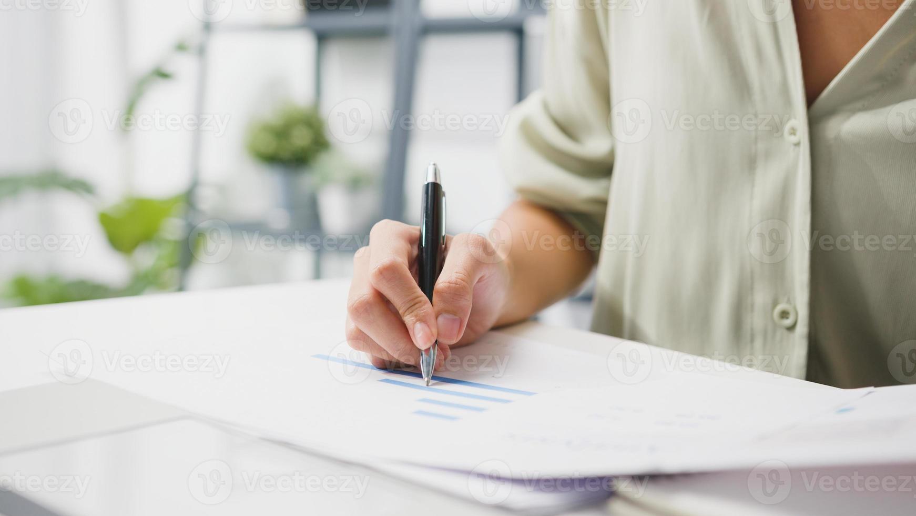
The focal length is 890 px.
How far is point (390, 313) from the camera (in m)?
0.502
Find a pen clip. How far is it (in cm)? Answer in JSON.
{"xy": [443, 220], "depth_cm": 54.4}
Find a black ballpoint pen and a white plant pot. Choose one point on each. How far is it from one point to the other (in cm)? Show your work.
Black ballpoint pen: pixel (431, 251), depth ~ 53.5 cm
White plant pot: pixel (346, 209), depth ~ 169.7 cm
Gap across the image ~ 21.6 cm
Depth gap = 169.7 - 53.5 = 116.2 cm
Straight-line distance = sqrt(gap across the image**2 + depth gap**2) = sqrt(21.6**2 + 116.2**2) = 118.2 cm
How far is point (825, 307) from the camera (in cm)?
61.4
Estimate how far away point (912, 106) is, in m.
0.553
